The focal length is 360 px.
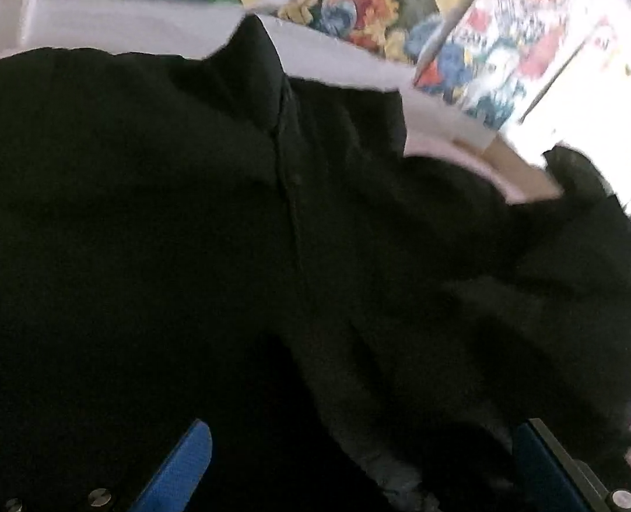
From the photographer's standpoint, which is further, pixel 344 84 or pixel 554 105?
pixel 554 105

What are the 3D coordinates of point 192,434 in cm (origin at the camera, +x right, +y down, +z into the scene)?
(-4.0, 5.4, 9.7)

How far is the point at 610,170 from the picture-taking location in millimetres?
909

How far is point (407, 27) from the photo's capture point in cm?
41.6

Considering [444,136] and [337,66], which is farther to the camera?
[444,136]

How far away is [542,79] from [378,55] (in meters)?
0.386

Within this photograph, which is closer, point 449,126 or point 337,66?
point 337,66

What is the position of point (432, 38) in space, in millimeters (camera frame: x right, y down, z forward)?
(157, -332, 439)

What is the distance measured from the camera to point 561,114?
0.646m

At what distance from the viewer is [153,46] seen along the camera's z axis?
0.317 m

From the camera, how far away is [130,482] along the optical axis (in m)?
0.066

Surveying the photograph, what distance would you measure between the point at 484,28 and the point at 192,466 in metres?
0.631

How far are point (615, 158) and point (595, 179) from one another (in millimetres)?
671

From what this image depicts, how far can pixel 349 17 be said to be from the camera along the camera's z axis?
0.384 metres

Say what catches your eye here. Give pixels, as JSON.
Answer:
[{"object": "black jacket", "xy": [135, 249]}, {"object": "poster wall", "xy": [374, 0]}]

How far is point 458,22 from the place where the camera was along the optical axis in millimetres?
422

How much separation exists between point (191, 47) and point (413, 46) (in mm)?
301

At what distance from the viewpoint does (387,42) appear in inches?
16.90
